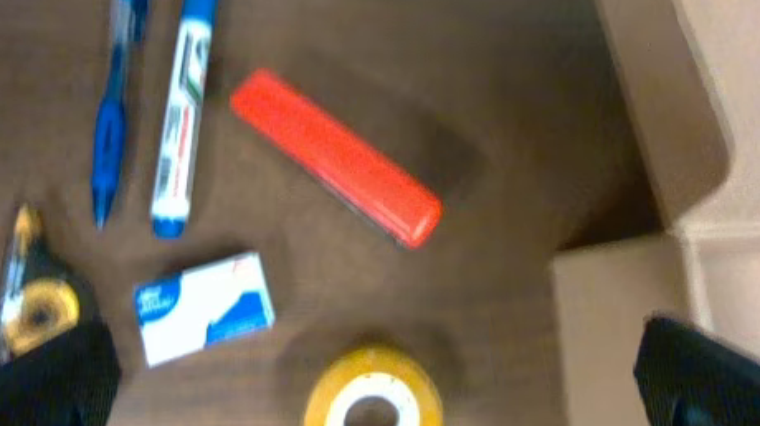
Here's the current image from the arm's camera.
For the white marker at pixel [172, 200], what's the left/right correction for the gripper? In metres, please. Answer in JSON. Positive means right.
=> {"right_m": -0.092}
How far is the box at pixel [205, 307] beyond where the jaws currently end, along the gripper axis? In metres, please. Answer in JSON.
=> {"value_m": 0.100}
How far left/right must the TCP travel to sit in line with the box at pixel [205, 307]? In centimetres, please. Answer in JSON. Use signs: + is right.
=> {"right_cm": -7.3}
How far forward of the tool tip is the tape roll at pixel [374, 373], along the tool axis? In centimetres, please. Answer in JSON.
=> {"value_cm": 8.6}
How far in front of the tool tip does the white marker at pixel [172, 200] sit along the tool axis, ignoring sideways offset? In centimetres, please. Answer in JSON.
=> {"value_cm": 13.0}
